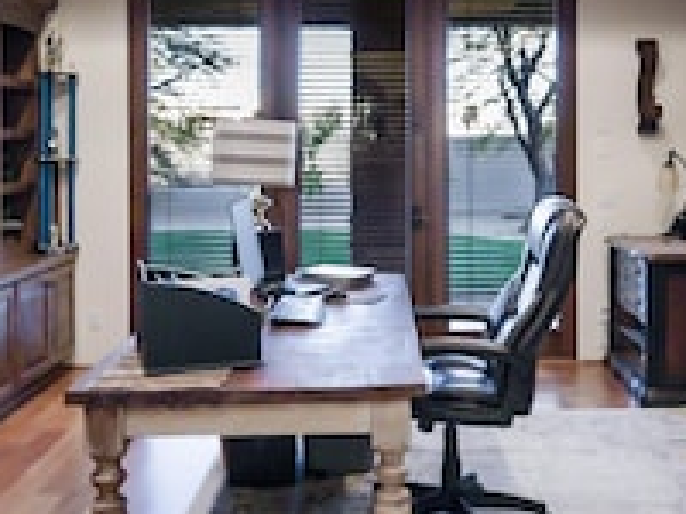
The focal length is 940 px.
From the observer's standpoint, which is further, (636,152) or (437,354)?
(636,152)

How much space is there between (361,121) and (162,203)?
1.31 m

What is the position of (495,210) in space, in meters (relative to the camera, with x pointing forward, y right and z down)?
(5.76, 0.96, -0.30)

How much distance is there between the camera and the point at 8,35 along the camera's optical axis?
541 cm

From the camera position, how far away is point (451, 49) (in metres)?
5.61

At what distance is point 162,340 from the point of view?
2.47 meters

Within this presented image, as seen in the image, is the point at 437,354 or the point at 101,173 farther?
the point at 101,173

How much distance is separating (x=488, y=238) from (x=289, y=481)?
2526mm

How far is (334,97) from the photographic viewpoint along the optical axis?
18.7 ft

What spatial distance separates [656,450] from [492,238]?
2035mm

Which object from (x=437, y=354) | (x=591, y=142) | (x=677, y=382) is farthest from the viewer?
(x=591, y=142)

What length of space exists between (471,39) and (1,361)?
3161 millimetres

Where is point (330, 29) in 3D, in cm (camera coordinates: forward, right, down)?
(563, -6, -141)

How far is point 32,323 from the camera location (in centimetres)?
506

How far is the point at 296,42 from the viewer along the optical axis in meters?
5.59

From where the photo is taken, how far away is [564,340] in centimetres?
577

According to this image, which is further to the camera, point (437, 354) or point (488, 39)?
point (488, 39)

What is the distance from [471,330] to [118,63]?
2672 millimetres

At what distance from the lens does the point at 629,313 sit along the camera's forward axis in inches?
204

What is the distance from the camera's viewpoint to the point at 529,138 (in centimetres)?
568

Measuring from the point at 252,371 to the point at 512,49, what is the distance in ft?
12.4

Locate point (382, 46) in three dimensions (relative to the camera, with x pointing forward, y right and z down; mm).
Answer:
(5631, 253, -1305)

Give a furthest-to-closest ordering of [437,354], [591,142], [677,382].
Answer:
[591,142] → [677,382] → [437,354]
